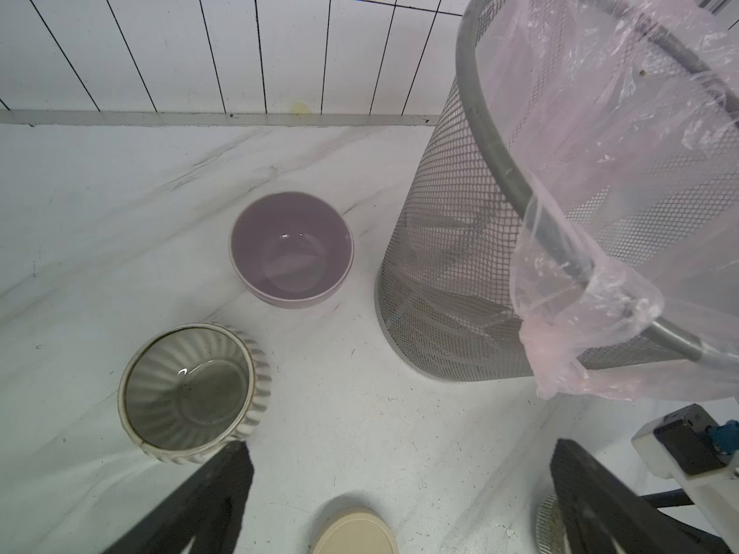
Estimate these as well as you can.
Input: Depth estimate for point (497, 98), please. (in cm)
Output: About 22.2 centimeters.
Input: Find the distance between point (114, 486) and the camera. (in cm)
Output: The camera is 26.3 centimeters from point (114, 486).
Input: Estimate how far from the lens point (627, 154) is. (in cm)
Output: 23.4 centimeters or so.
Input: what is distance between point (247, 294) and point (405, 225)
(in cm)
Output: The distance is about 19.8 centimeters.
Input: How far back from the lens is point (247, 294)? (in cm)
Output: Around 34.0 centimeters.
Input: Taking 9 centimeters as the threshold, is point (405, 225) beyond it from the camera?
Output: yep
